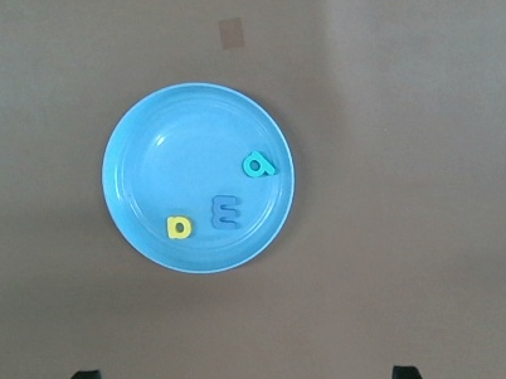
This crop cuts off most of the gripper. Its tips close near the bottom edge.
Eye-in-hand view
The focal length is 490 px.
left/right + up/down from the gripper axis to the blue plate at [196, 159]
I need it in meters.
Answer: left by 0.079 and up by 0.067
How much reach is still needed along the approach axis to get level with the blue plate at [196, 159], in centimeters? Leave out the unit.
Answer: 36.1
